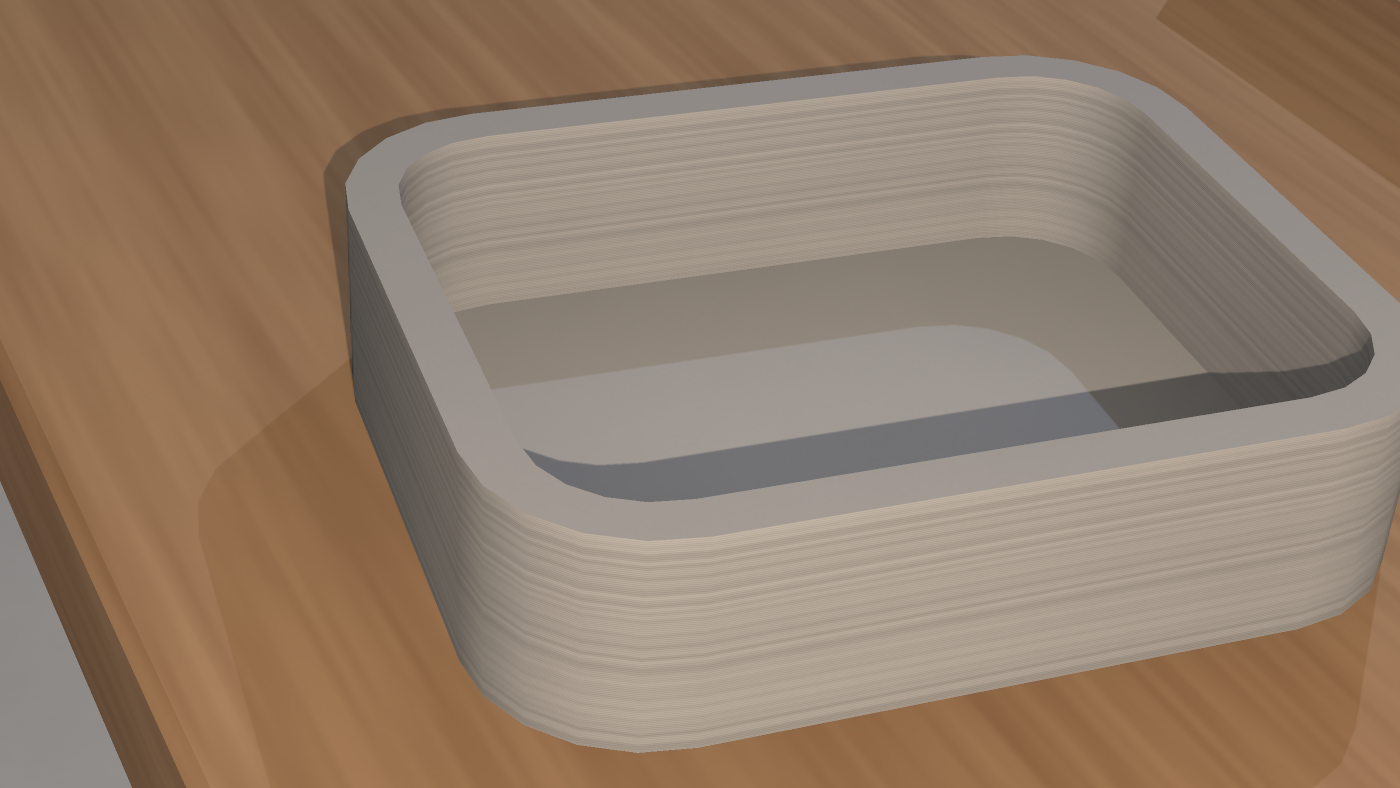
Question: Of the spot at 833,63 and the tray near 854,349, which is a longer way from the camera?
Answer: The spot at 833,63.

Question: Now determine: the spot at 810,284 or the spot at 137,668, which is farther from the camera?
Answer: The spot at 810,284.

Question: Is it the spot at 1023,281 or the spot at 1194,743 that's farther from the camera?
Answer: The spot at 1023,281.

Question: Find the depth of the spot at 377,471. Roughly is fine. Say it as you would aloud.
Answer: Three hundred twenty-five millimetres.

